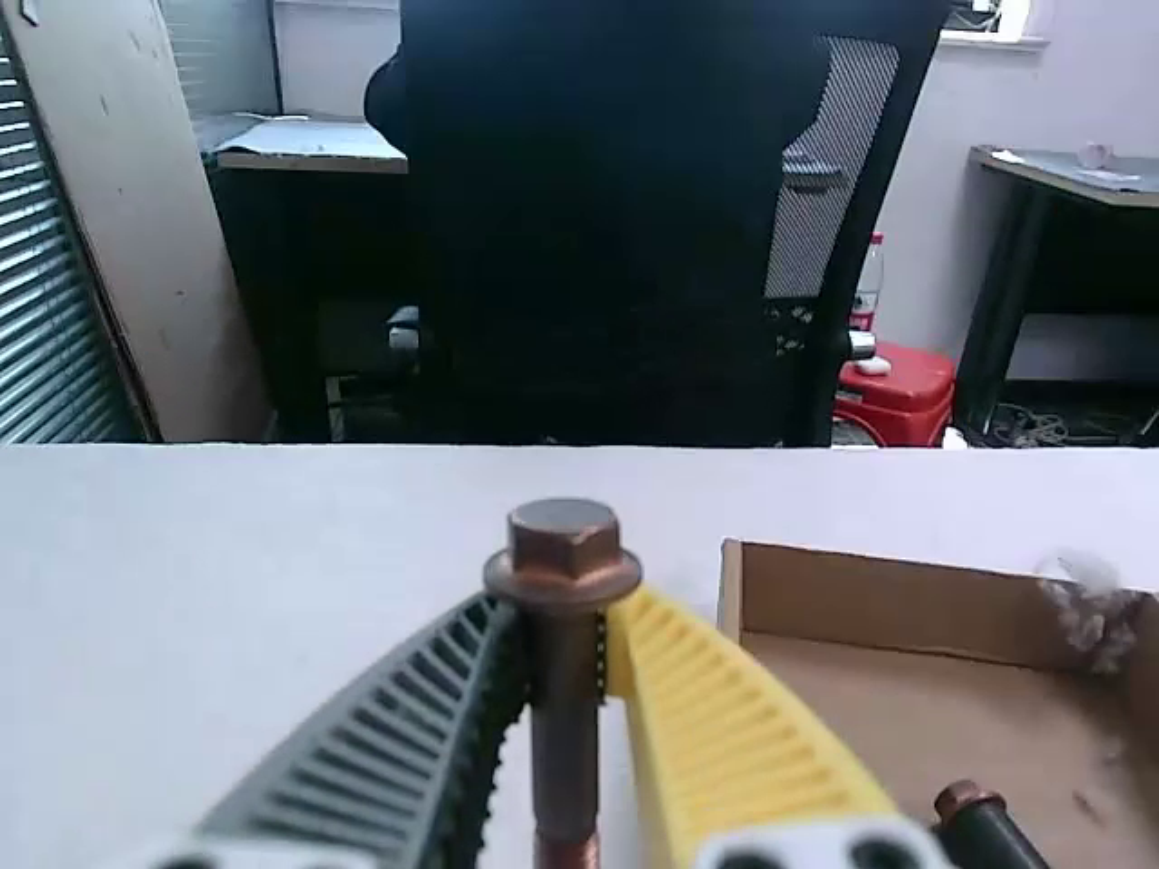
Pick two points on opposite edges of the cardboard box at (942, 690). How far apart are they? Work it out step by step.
Physical size ≈ 9.2 cm
Edges: (927, 820), (957, 570)
Apparent size = √((957 - 927)² + (820 - 570)²) = 252 px
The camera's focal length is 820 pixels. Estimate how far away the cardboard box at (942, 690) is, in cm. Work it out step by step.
Depth = focal length · physical size / apparent size = 820 · 9.2 / 252 = 29.9 cm
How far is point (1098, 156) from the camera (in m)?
1.742
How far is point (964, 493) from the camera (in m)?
0.465
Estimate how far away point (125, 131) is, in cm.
95.1
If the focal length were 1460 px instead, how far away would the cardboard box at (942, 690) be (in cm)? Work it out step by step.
Depth = focal length · physical size / apparent size = 1460 · 9.2 / 252 = 53.3 cm
